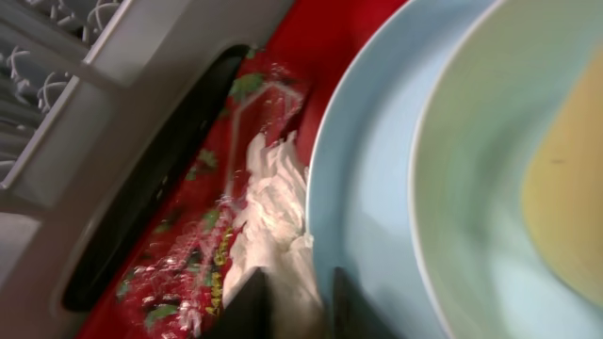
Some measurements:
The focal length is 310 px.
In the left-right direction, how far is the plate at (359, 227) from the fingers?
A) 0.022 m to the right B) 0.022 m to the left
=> A
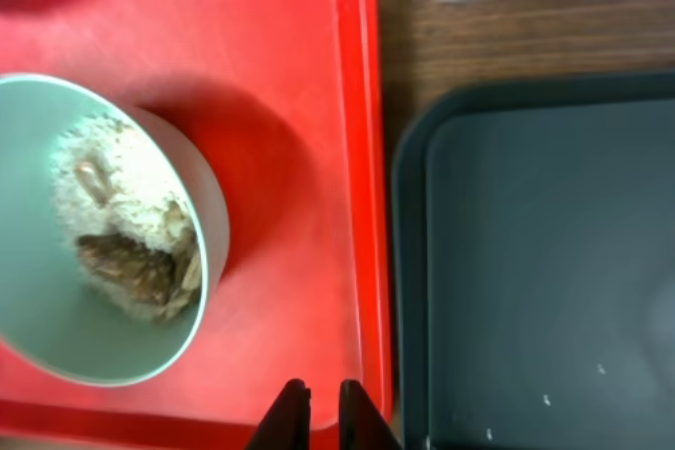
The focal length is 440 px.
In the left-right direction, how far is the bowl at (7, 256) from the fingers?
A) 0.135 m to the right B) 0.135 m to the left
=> B
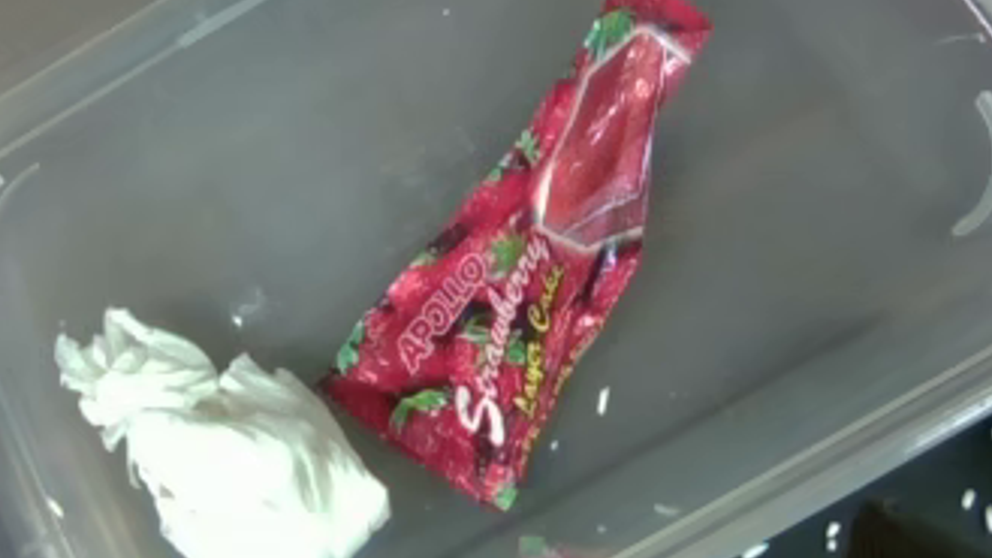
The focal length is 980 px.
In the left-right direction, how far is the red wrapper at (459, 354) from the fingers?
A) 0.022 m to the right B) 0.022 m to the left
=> A
